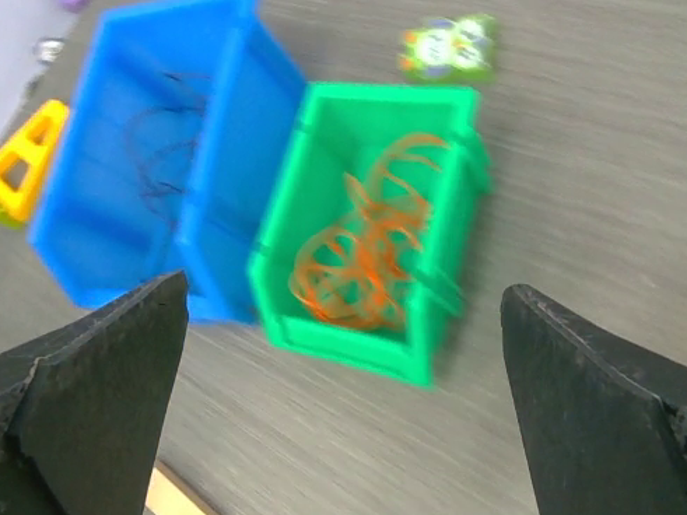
Operator: How far am I from the green toy seen at 447,56, measured at the fingertips? Roughly is fine.
Robot: 35 cm.
Operator: In the approach direction, what's the distance between the fingertips and the green plastic bin seen at 356,116? Roughly is fine.
Robot: 25 cm.
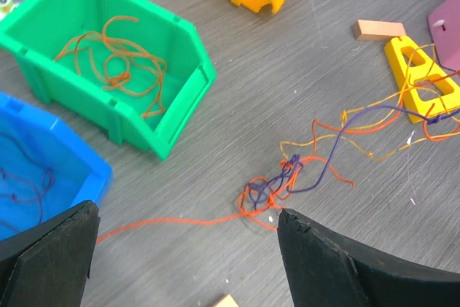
Operator: How far am I from the green bin seen at 36,30, measured at the fingertips? Roughly is fine.
Robot: 26 cm.
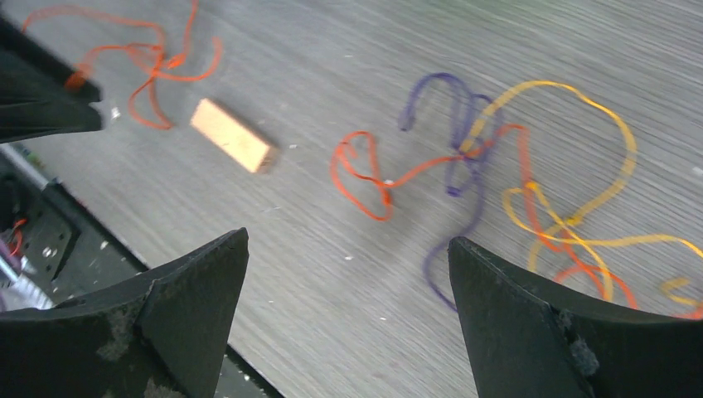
Operator: How far am I from the wooden block seen at 238,140, measured at the fingertips? Roughly is fine.
Robot: 17 cm.
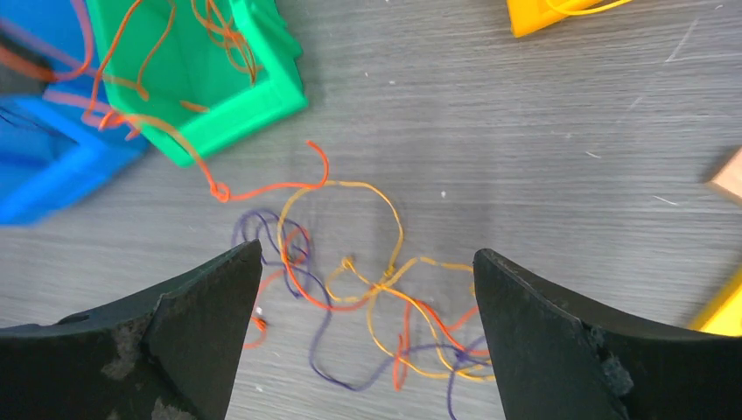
Operator: How far am I from the blue bin seen at 47,179, measured at the fingertips? Roughly is fine.
Robot: 32 cm.
